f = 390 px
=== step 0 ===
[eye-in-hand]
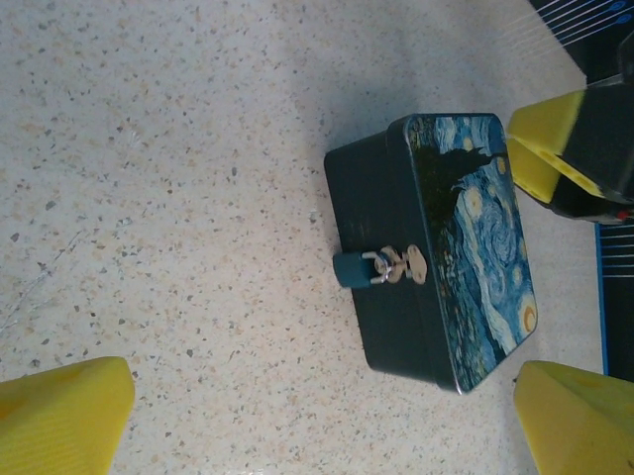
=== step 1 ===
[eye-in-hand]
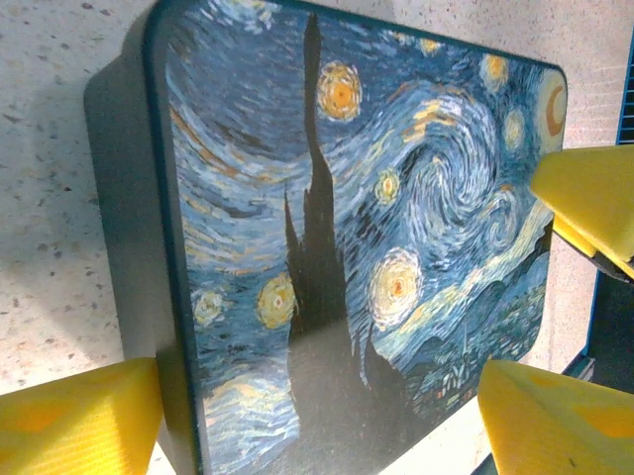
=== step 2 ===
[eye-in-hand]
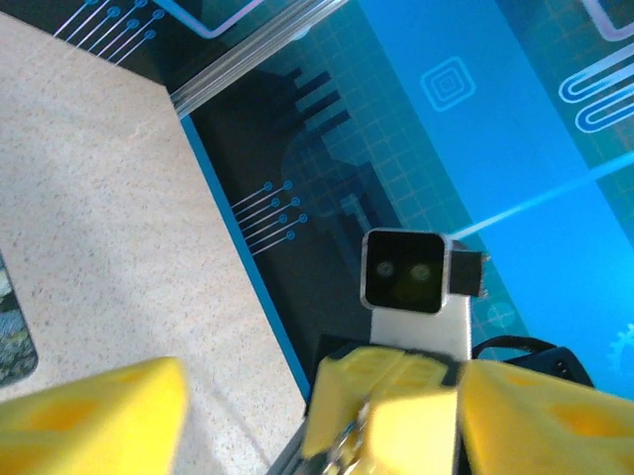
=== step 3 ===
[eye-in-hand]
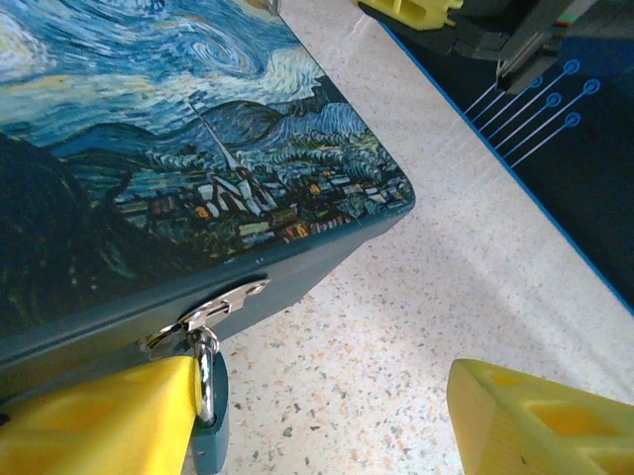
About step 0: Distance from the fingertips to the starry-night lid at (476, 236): 8 inches.
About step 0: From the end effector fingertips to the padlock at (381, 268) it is 6 inches.
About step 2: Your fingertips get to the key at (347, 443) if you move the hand 0 inches to the right, 1 inch down and 0 inches forward.
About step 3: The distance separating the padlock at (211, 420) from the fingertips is 1 inch.
